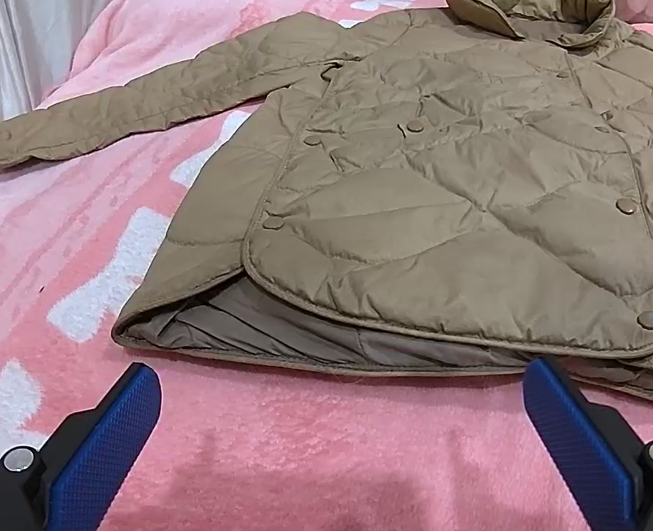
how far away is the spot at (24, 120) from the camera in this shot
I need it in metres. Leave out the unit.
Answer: 0.419
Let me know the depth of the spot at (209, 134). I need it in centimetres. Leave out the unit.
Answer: 39.0
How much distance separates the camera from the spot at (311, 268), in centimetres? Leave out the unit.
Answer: 21.3
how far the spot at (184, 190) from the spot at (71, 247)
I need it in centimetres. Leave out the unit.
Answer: 9.9
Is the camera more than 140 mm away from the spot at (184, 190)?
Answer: Yes
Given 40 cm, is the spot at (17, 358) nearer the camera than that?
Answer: Yes
